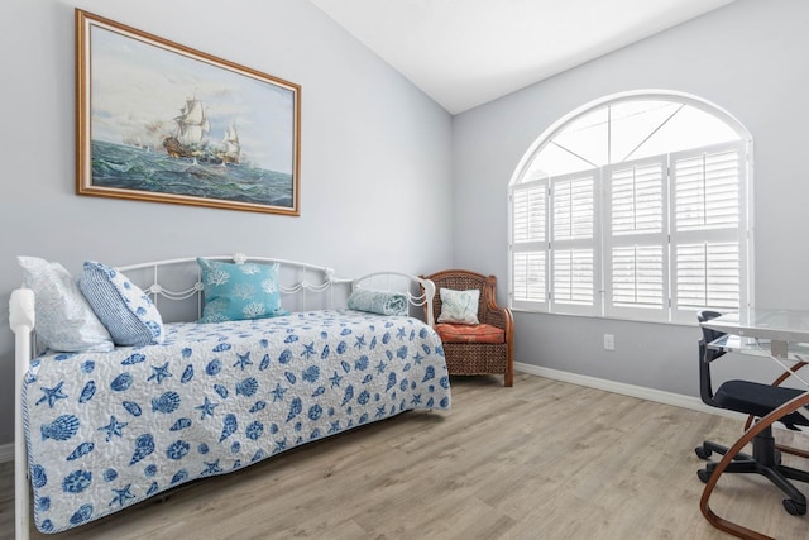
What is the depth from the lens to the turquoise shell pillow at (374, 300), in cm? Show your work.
Opposite edges: (348, 298), (408, 306)
Actual span across the line of sight ≈ 39.6 cm
Span in pixels = √((408 − 348)² + (306 − 298)²) = 61 px
Focal length ≈ 370 px
Depth = focal length × actual span / span in pixels = 370 × 39.6 / 61 = 240.2 cm
